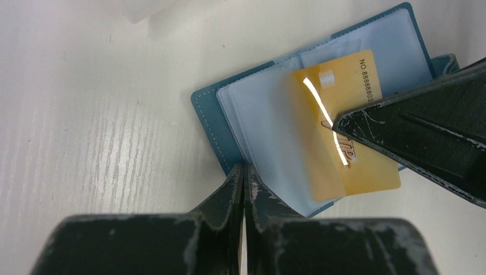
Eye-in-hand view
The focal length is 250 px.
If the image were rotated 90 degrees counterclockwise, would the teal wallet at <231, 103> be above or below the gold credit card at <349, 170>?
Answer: Below
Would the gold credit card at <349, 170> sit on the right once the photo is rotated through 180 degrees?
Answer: No
